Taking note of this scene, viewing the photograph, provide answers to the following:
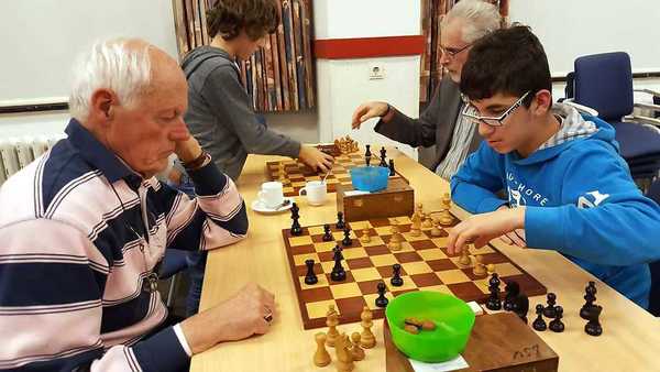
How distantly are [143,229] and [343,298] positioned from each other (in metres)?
0.55

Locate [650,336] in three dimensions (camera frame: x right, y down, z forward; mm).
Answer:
(679, 318, 1105)

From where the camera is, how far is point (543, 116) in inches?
60.9

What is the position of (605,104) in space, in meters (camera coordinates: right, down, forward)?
(2.04, -0.61, 3.87)

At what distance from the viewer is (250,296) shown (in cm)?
123

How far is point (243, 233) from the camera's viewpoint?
1.69 metres

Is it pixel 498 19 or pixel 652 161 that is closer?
pixel 498 19

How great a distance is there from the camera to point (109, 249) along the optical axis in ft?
3.81

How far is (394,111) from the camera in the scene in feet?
8.87

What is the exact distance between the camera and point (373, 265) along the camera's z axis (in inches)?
56.7

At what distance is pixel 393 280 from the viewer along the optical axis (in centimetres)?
133

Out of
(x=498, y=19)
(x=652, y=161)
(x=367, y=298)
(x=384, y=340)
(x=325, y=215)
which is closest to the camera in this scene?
(x=384, y=340)

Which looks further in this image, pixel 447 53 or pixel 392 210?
pixel 447 53

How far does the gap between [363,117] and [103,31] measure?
7.31 ft

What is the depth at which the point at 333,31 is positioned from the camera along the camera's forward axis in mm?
3385

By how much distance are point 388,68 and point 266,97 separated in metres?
0.91

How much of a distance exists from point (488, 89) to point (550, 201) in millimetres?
390

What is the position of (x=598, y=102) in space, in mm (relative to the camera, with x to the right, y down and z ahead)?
(1973, -609, 3830)

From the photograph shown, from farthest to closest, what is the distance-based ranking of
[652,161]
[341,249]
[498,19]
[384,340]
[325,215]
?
[652,161]
[498,19]
[325,215]
[341,249]
[384,340]

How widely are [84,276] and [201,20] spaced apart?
9.36ft

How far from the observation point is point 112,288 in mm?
1214

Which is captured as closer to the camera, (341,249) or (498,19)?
(341,249)

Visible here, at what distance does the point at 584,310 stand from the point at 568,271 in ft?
0.80
